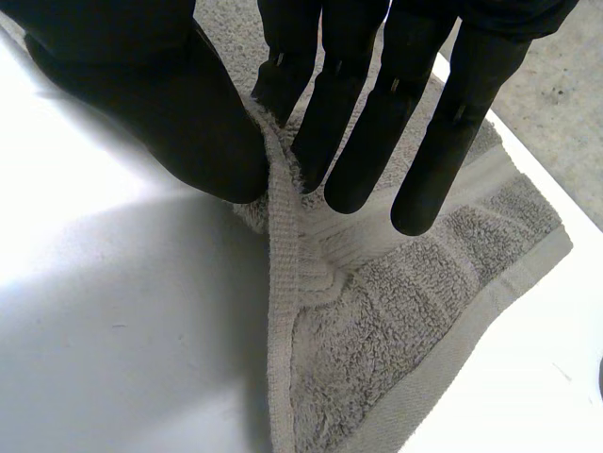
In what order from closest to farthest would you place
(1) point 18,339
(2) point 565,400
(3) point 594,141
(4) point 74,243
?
(1) point 18,339, (4) point 74,243, (2) point 565,400, (3) point 594,141

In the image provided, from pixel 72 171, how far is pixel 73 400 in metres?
0.077

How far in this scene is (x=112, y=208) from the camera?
0.434 ft

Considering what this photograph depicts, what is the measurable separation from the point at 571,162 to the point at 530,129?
7.3cm

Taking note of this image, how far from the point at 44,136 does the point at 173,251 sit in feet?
0.203

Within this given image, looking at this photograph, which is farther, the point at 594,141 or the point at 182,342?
the point at 594,141

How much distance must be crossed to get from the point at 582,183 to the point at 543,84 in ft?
0.499

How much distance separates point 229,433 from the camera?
0.112m

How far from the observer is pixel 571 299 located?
1.007 ft

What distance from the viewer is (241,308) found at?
137mm

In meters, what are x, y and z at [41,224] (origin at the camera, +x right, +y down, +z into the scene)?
(-0.082, 0.000, 0.117)

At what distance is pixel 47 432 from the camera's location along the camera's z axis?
0.294ft

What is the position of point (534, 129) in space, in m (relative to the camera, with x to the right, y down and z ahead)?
(0.351, -0.139, 0.547)

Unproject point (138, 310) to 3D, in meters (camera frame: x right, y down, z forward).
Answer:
(-0.051, 0.028, 0.118)

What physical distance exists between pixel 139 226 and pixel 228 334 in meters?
0.050

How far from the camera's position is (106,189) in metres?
0.135

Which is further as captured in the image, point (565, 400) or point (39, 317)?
point (565, 400)

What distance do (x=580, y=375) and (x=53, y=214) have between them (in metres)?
0.312

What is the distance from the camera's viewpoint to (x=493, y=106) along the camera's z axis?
578 millimetres

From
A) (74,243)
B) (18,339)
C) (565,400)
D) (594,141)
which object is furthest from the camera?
(594,141)

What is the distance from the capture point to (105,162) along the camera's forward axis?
140mm

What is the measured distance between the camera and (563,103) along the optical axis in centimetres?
51.6

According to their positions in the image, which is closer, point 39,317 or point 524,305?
point 39,317
